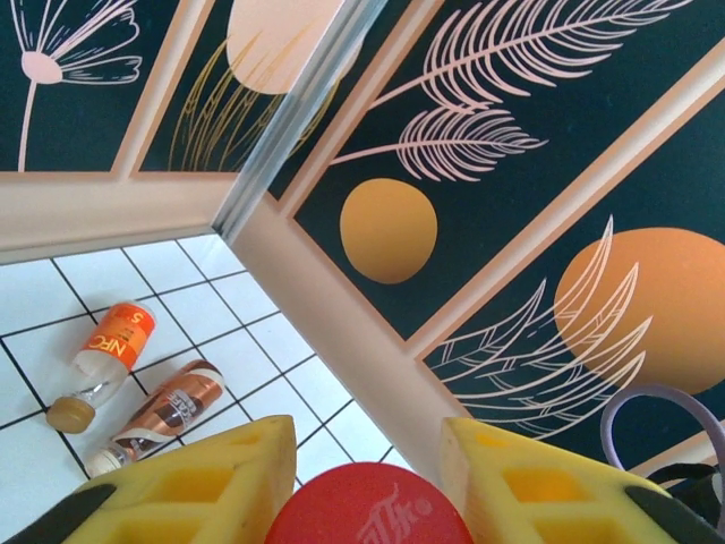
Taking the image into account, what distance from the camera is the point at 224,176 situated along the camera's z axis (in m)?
0.800

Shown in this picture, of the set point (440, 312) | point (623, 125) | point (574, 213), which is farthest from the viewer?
point (440, 312)

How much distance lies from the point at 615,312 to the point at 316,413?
452 mm

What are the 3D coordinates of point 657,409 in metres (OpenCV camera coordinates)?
(0.403, 0.183, 0.602)

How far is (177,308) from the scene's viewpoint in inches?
26.13

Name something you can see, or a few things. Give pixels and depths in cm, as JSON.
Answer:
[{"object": "red cap", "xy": [368, 510], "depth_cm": 6.3}]

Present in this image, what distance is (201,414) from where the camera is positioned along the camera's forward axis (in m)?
0.532

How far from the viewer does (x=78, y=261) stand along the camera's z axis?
615 mm

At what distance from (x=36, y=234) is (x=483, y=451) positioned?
69.2 cm

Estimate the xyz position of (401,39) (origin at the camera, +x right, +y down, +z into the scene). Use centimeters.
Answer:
(6.2, -35.5, 67.2)

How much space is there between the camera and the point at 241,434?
0.082 meters

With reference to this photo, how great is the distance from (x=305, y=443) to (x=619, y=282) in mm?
485

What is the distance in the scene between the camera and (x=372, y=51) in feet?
2.291

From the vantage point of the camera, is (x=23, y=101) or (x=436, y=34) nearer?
(x=23, y=101)

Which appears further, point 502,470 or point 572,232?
point 572,232

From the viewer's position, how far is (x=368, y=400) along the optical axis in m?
0.806

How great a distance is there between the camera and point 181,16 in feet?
1.663

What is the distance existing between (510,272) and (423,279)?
140mm
